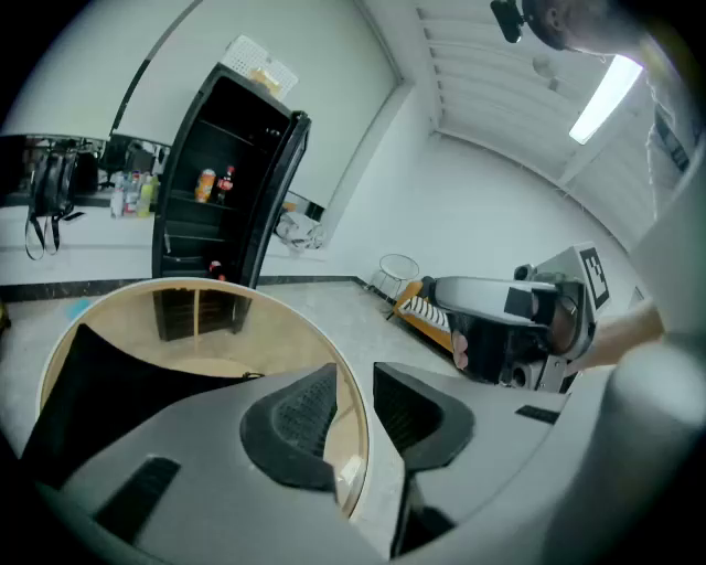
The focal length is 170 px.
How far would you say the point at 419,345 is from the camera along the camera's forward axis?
169.3 cm

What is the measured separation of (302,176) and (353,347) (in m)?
1.473

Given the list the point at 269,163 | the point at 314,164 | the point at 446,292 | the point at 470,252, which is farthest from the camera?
the point at 470,252

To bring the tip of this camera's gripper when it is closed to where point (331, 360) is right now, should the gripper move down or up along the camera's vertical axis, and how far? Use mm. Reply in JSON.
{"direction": "down", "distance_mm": 159}

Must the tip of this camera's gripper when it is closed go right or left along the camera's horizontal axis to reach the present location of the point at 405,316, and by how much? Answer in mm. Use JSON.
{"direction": "right", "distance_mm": 528}

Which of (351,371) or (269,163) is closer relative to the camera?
(351,371)

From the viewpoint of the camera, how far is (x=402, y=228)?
7.788ft

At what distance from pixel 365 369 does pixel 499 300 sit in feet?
3.716

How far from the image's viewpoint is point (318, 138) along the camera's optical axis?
113.2cm

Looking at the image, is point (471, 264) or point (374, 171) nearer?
point (374, 171)

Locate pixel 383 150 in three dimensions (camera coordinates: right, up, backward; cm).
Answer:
(29.7, 139.5, -151.8)

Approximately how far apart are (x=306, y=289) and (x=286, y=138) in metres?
1.343

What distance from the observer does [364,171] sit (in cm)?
151.1

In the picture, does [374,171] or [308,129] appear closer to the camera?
[308,129]

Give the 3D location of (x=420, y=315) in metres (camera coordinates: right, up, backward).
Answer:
(0.664, -0.358, -1.615)

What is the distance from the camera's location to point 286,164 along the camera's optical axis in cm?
54.5

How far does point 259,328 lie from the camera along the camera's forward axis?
0.473 meters

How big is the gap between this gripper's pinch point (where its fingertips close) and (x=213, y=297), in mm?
517

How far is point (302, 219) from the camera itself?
1.401m

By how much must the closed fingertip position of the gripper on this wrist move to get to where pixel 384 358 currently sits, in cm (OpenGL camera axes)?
(22.3, -57.6, -114.8)

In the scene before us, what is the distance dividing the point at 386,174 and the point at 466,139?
58.33 inches

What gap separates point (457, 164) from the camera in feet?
6.391

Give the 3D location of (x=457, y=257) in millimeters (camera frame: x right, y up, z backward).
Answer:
(1404, 310, -2089)

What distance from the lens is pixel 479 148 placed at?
5.790ft

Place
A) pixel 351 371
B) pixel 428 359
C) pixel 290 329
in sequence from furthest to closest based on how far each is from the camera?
1. pixel 428 359
2. pixel 290 329
3. pixel 351 371

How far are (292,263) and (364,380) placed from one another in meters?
1.133

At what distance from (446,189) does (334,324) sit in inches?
92.65
